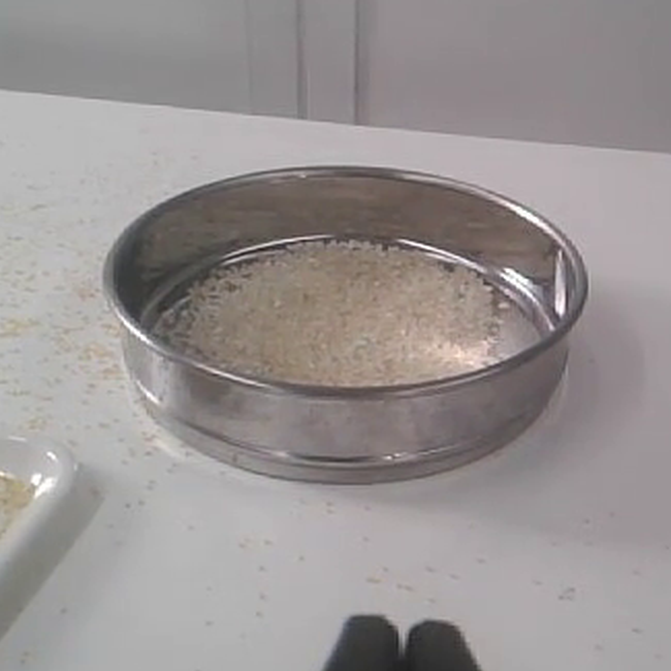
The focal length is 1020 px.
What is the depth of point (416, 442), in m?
0.39
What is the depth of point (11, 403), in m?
0.43
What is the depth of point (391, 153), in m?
0.68
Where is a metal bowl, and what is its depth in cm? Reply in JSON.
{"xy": [269, 426], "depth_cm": 37.9}
